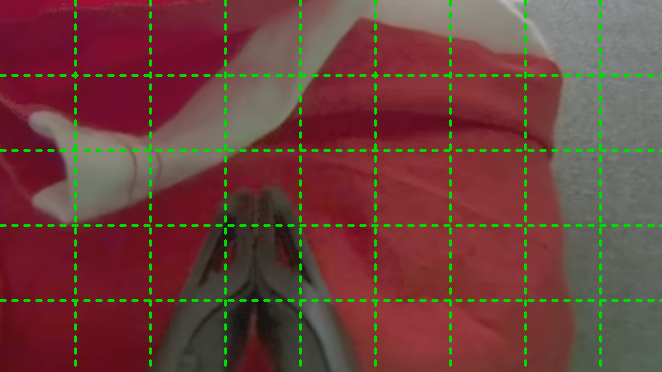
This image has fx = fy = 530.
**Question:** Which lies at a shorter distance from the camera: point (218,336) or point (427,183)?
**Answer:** Point (218,336).

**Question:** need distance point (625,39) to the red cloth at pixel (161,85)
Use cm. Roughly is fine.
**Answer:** 17 centimeters.

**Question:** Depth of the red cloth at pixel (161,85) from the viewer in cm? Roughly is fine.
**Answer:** 10 centimeters.

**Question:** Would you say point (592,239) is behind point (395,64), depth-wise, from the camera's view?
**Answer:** Yes.

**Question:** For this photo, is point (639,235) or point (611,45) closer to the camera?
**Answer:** Point (639,235).

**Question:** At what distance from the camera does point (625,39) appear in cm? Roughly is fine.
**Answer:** 20 centimeters.

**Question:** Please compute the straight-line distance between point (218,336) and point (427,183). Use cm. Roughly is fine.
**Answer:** 5 centimeters.

